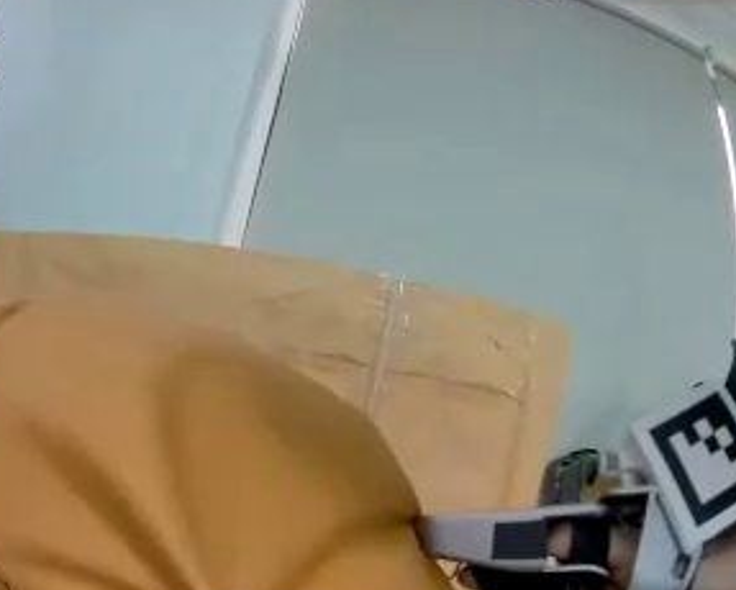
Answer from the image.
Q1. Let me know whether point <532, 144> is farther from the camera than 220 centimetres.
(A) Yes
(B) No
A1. B

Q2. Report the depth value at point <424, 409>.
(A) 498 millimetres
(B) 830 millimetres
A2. B

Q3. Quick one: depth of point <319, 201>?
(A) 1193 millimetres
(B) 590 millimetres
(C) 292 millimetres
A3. A

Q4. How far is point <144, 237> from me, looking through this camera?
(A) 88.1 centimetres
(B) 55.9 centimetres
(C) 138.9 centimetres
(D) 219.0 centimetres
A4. A

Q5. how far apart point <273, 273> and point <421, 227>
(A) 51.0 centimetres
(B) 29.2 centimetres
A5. A

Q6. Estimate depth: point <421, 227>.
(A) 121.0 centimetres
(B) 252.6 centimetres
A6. A

